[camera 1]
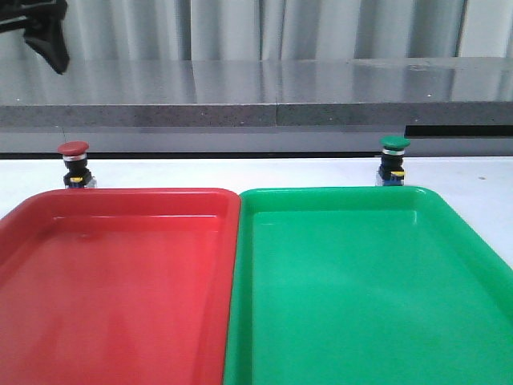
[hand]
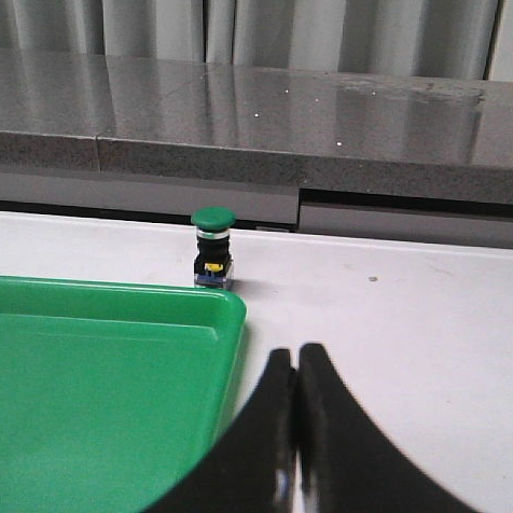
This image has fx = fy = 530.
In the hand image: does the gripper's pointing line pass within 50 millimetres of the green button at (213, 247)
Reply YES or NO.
NO.
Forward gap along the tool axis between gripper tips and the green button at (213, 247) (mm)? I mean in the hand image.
Something like 329 millimetres.
